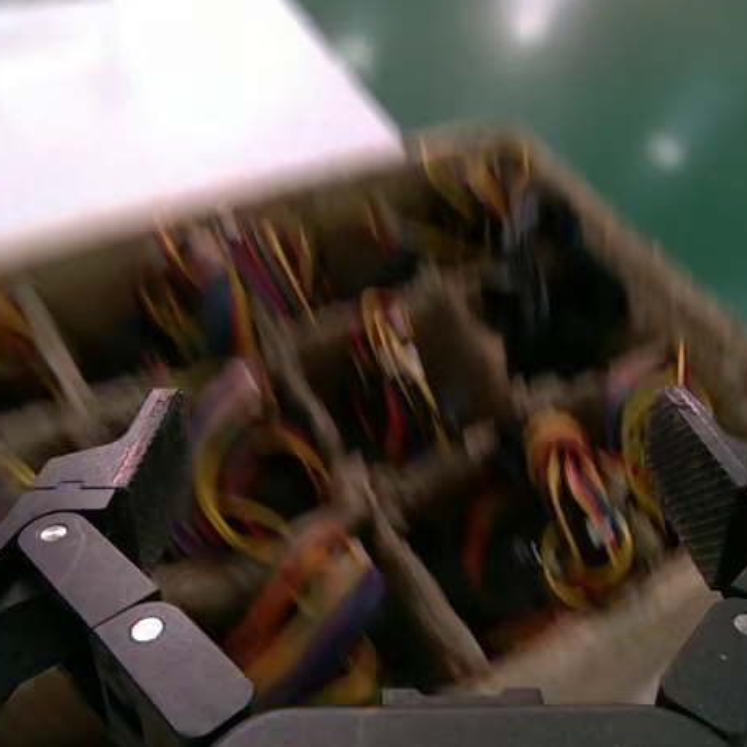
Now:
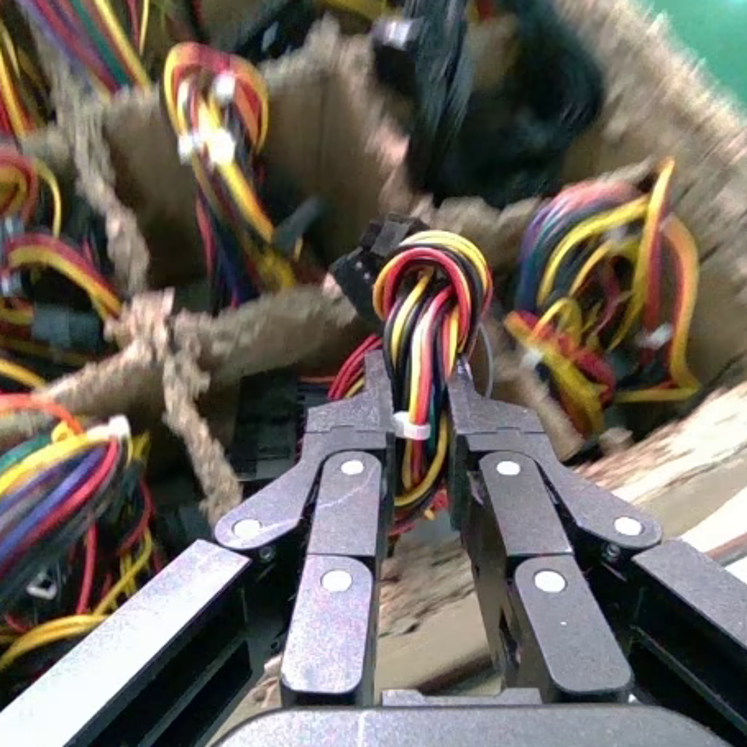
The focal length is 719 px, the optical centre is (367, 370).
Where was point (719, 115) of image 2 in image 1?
[711, 314]
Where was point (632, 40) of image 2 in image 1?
[640, 261]
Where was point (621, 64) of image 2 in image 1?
[637, 282]
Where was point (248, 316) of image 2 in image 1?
[423, 470]
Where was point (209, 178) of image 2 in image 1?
[406, 380]
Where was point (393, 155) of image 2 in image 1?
[497, 353]
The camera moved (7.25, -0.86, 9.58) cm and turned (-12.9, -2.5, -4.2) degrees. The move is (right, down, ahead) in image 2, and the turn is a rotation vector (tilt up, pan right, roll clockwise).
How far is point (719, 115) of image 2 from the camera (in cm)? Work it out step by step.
Match in image 1: (711, 314)
Lens distortion: small
With the camera's turn undone = (711, 314) rotated by (12.9, 2.5, 4.2) degrees = (775, 171)
Disparity in x = 775 - 719 = 56 px
Pixels from centre = 775 - 367 = 408 px
Depth = (focal length * move right - pixels from centre * move ahead) / disparity = (719 * 7.25 - 408 * 9.58) / 56 = (5212.75 - 3908.64) / 56 = 1304.11 / 56 = 23.3 cm
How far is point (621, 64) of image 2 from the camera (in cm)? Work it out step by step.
Match in image 1: (637, 282)
Lens distortion: small
With the camera's turn undone = (637, 282) rotated by (12.9, 2.5, 4.2) degrees = (701, 130)
Disparity in x = 701 - 621 = 80 px
Pixels from centre = 701 - 367 = 334 px
Depth = (focal length * move right - pixels from centre * move ahead) / disparity = (719 * 7.25 - 334 * 9.58) / 80 = (5212.75 - 3199.72) / 80 = 2013.03 / 80 = 25.2 cm
